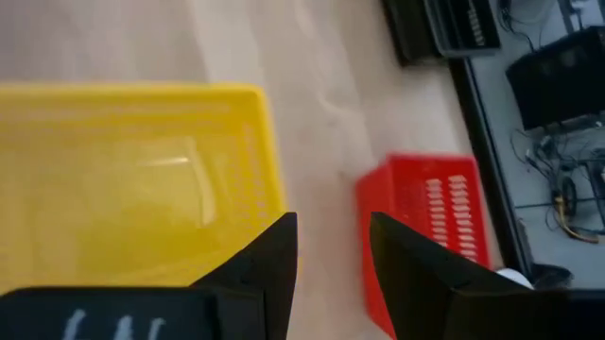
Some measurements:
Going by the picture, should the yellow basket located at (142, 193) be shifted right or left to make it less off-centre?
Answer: right
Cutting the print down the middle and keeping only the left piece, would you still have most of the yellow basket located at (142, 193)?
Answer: yes
